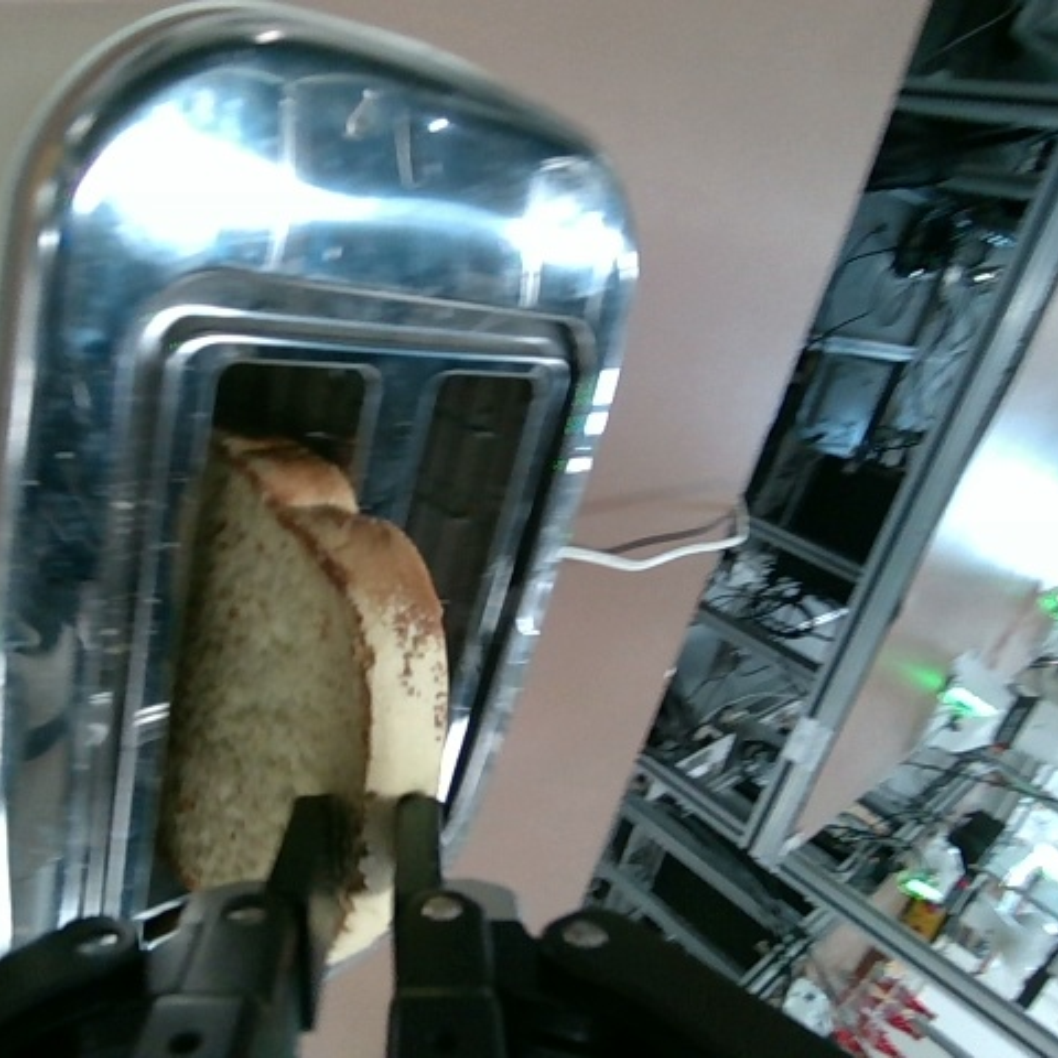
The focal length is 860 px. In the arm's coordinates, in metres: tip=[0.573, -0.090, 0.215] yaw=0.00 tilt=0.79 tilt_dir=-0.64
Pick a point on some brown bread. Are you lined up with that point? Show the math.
Brown bread: at (274, 686)
Where the gripper would land, going straight down: (8, 453)
Gap right in the picture ≈ -0.003 m
Gap up in the picture ≈ 0.025 m, after correcting for the viewing angle (in raw pixels, the point is below the landing spot)
Picture right, in the arm's axes = (cos(yaw), sin(yaw)) = (cos(0.00), sin(0.00)) = (1.000, 0.000)
Picture up, in the arm's axes = (-sin(yaw), cos(yaw)) = (0.000, 1.000)
Move = gap right * picture right + gap up * picture up = -0.003 * (1.000, 0.000) + 0.025 * (0.000, 1.000) = (-0.003, 0.025) m
Goal = tip + move = (0.573, -0.090) + (-0.003, 0.025) = (0.570, -0.065) m
Distance to move = sqrt((-0.003)^2 + 0.025^2) = 0.025 m
Lined up (within 0.02 m)? 0.025 >= 0.02, so no
